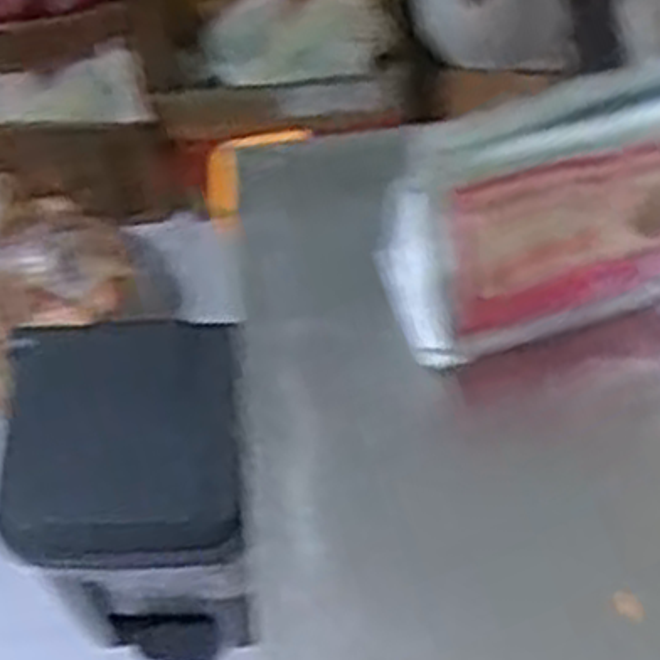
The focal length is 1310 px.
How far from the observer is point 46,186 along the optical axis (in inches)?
64.35

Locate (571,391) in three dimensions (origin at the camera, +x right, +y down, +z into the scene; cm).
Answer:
(13.6, 3.4, 74.3)

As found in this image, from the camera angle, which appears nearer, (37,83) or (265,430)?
(265,430)

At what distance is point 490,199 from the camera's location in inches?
24.62

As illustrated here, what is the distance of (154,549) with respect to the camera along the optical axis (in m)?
1.138

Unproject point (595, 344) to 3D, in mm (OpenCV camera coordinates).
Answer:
(149, 8, 741)

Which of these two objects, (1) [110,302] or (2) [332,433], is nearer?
(2) [332,433]

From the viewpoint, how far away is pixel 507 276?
2.200 ft

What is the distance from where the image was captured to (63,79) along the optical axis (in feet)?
5.790

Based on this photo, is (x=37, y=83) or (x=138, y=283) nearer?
(x=138, y=283)

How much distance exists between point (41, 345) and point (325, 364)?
0.593 m

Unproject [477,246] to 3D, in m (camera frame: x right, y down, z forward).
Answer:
(0.072, -0.041, 0.643)

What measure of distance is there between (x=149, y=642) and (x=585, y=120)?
917 millimetres

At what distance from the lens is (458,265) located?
0.647 metres

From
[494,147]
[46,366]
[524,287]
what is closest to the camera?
[494,147]

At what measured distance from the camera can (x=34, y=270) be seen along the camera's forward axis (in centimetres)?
150.2

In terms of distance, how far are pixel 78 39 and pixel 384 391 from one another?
3.717 ft

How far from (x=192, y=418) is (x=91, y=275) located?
363mm

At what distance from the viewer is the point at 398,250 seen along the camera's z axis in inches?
26.97

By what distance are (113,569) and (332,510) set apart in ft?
1.572

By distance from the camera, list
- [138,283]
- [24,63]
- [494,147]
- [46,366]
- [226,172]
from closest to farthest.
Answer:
[494,147], [226,172], [46,366], [138,283], [24,63]

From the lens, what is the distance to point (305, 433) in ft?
2.367

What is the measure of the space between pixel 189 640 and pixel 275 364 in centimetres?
72.2
